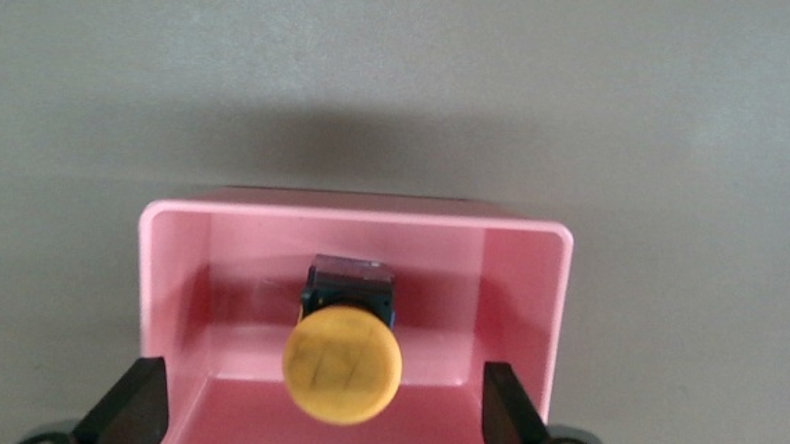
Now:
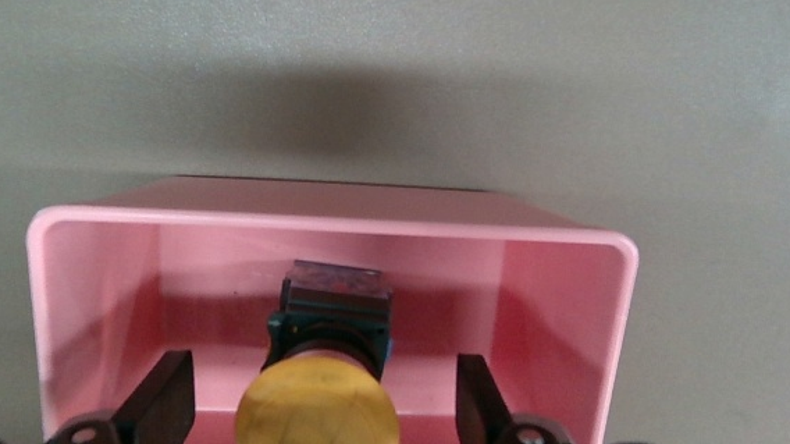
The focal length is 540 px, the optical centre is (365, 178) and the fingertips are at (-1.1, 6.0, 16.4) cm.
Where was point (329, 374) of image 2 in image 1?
[352, 319]
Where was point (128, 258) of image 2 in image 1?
[194, 246]
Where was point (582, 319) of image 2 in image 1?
[534, 294]
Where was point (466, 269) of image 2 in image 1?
[449, 261]
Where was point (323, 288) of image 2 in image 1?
[341, 273]
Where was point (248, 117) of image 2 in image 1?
[282, 141]
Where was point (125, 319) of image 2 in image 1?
[189, 294]
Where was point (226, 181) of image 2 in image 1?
[264, 190]
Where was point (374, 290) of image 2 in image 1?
[380, 275]
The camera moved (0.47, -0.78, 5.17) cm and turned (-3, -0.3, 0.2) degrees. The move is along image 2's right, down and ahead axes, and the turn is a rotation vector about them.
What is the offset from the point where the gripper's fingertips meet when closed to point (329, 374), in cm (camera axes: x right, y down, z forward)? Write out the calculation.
Match in image 1: (352, 319)
Lens distortion: small
Corrected for the turn = (352, 319) rotated by (3, 0.3, -0.2) degrees = (355, 289)
Parallax in y = 289 − 374 = -85 px
Pixels from centre = 289 − 178 = 111 px
Depth = (focal length × move down − pixels from centre × move ahead) ÷ parallax = (540 × (-0.78) − 111 × 5.17) ÷ (-85) = (-421.2 − 573.87) ÷ (-85) = -995.07 ÷ (-85) = 11.7 cm
Right of the camera = (x − centre x) × depth ÷ focal length = (329 − 365) × 11.7 ÷ 540 = -0.8 cm
Down from the camera = (y − centre y) × depth ÷ focal length = (374 − 178) × 11.7 ÷ 540 = 4.2 cm
From the fingertips = (right, down, depth) − fingertips = (-0.8, 4.2, 11.7) − (-1.1, 6.0, 16.4) = (0.3, -1.8, -4.7) cm
Would closing now pinch that exact spot? no
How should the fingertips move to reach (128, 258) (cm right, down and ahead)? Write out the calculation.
Match in image 1: (194, 246)
Lens distortion: small
Corrected for the turn = (194, 246) rotated by (3, 0.3, -0.2) degrees = (198, 218)
Parallax in x = 198 − 128 = 70 px
Pixels from centre = 198 − 365 = -167 px
Depth = (focal length × move right − pixels from centre × move ahead) ÷ parallax = (540 × 0.47 − (-167) × 5.17) ÷ 70 = (253.8 − (-863.39)) ÷ 70 = 1117.19 ÷ 70 = 16.0 cm
Right of the camera = (x − centre x) × depth ÷ focal length = (128 − 365) × 16.0 ÷ 540 = -7.0 cm
Down from the camera = (y − centre y) × depth ÷ focal length = (258 − 178) × 16.0 ÷ 540 = 2.4 cm
From the fingertips = (right, down, depth) − fingertips = (-7.0, 2.4, 16.0) − (-1.1, 6.0, 16.4) = (-5.9, -3.6, -0.4) cm
Would closing now pinch that exact spot? no
